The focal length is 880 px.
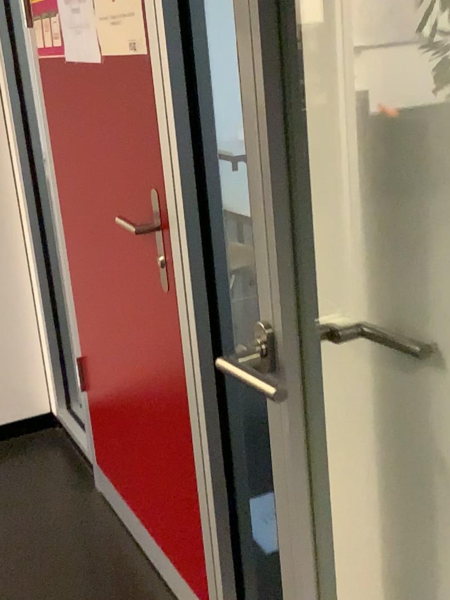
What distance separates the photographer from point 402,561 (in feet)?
4.11

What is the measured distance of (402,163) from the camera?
3.50 ft

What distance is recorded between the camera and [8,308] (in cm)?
331

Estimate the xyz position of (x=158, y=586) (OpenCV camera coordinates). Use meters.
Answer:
(-0.18, 0.78, 2.42)

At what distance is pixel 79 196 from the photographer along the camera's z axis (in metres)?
2.42

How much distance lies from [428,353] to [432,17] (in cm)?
40

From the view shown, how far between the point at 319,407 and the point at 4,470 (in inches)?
91.0

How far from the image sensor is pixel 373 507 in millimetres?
1269

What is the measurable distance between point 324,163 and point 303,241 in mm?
222

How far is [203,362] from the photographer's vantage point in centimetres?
182

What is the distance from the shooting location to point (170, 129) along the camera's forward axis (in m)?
1.76

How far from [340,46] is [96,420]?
5.59 feet

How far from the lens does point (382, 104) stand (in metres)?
1.07

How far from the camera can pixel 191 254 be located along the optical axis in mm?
1771

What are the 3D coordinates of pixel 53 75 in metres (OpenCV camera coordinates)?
(-0.47, -0.61, 2.41)

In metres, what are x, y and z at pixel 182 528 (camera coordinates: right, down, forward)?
(-0.10, 0.57, 2.21)
